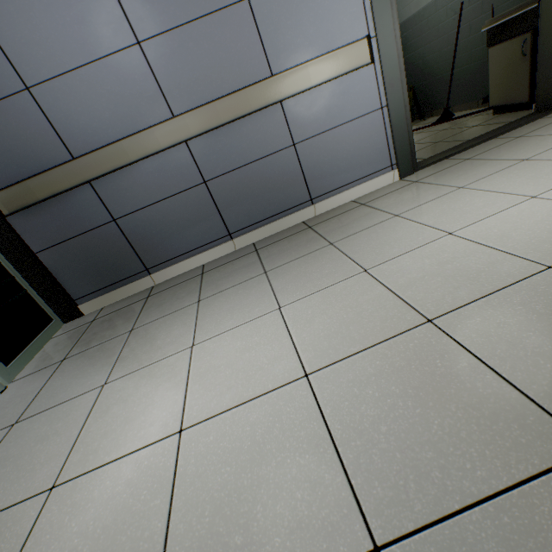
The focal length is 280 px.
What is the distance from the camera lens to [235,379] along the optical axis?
1128 millimetres

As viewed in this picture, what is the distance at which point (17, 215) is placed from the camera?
7.06ft

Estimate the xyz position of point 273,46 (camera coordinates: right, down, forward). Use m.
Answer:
(-0.02, -1.70, 2.04)

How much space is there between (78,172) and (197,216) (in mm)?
903

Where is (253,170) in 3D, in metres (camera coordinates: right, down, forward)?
(-0.19, -0.90, 2.35)

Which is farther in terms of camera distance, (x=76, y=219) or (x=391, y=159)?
(x=391, y=159)

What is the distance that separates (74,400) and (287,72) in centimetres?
253

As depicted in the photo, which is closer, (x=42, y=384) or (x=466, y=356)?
(x=466, y=356)

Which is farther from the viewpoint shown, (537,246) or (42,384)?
(42,384)

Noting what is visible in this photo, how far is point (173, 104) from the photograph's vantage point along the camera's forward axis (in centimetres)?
207

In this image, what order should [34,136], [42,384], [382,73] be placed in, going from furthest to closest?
[382,73] > [34,136] > [42,384]

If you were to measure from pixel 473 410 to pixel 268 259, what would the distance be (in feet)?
5.14

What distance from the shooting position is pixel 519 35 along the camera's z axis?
2777mm

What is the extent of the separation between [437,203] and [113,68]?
242cm

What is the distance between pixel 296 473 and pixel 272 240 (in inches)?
74.7

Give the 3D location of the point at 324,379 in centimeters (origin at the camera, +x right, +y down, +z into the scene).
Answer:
(17, 36, 97)

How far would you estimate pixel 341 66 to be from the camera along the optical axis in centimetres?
213

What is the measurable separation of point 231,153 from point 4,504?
232 cm

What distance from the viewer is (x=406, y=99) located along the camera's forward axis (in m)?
2.35

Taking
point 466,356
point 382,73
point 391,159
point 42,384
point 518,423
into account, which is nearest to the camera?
point 518,423

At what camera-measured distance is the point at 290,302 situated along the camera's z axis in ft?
4.85

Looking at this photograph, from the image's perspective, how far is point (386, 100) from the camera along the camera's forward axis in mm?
2312

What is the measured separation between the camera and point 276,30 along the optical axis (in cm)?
201
